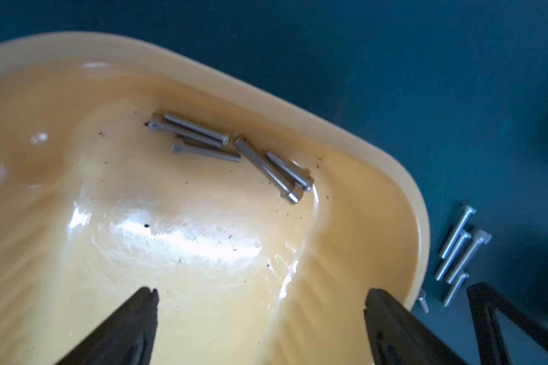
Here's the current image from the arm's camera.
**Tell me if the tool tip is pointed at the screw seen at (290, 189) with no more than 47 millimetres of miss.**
yep

